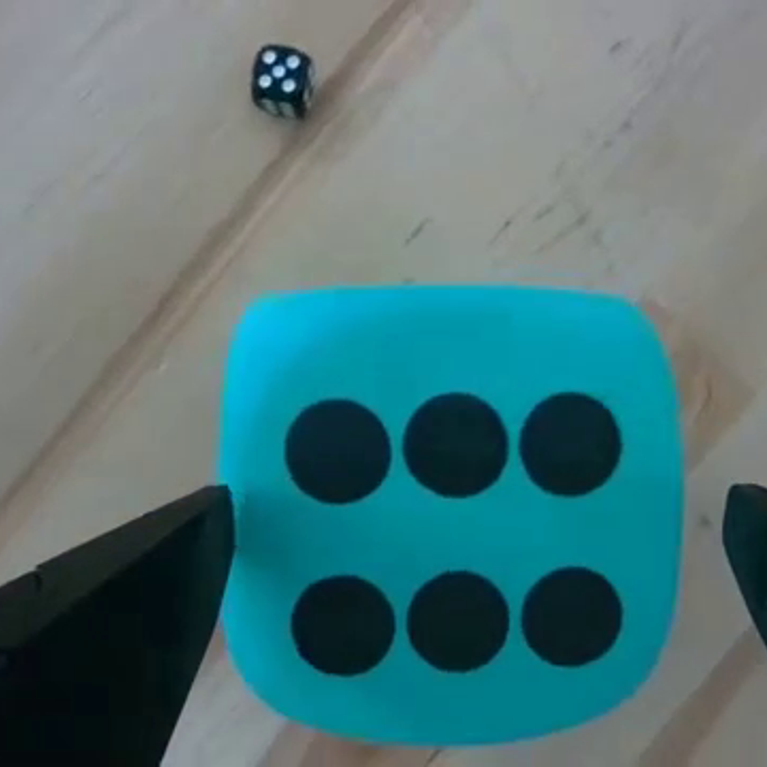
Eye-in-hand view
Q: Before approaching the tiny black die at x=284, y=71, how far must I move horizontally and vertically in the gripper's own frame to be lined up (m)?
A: Go 0.044m to the left and 0.071m up.
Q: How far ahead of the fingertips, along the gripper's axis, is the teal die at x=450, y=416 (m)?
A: 0.005m or so.
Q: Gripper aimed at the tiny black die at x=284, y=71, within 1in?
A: no
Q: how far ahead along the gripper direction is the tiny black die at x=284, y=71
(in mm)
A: Close to 89mm.
